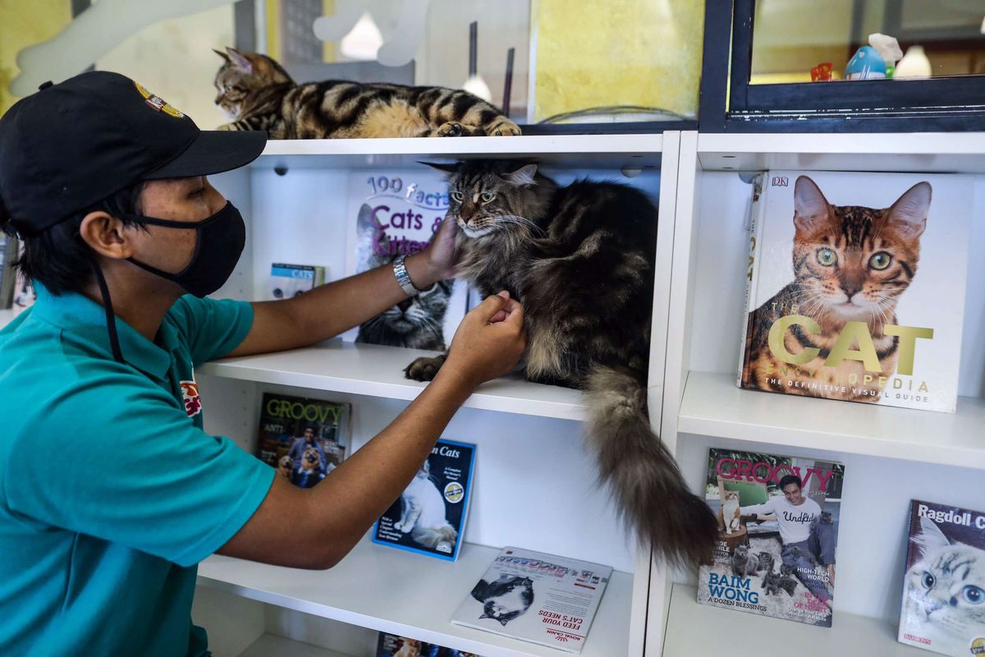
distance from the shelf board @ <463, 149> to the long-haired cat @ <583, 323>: 0.269 m
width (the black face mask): 0.118 m
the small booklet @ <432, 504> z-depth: 1.308 m
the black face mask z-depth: 0.929 m
